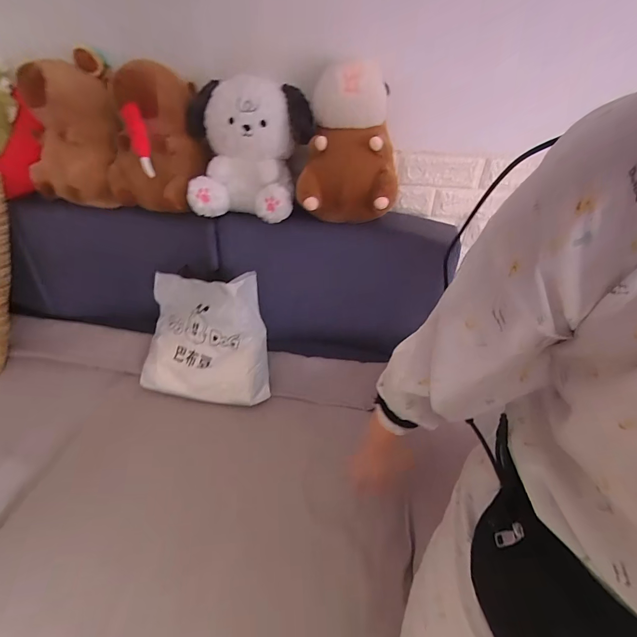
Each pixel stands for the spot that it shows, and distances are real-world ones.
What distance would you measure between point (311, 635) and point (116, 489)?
41.2 centimetres

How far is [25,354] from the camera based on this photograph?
0.92 m

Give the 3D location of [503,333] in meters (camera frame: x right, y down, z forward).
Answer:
(0.127, 0.010, 0.236)

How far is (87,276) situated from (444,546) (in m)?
1.03

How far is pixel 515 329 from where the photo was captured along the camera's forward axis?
0.23 m

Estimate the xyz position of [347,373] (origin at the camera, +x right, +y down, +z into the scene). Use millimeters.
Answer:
(72, 135, 846)

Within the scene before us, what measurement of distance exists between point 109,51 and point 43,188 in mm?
346

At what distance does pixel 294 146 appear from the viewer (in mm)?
697

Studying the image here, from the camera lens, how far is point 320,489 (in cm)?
69.2

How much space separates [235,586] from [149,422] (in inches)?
13.33

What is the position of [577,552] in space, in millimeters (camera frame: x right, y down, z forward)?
(203, 183, 268)

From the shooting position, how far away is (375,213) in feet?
2.41

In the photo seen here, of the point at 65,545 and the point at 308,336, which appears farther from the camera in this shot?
the point at 308,336

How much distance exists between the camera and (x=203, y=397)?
0.80m

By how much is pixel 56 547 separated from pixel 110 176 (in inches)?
27.32

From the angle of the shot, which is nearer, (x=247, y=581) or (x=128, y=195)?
(x=247, y=581)

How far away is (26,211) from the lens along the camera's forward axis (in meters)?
0.82

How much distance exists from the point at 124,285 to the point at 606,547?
109.5 cm

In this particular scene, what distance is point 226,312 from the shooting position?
717 mm

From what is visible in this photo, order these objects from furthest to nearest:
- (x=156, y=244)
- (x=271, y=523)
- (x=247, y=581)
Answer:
(x=156, y=244) → (x=271, y=523) → (x=247, y=581)

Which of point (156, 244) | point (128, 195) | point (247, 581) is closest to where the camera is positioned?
point (247, 581)

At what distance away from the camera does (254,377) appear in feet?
2.63

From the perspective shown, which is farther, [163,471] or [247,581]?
[163,471]
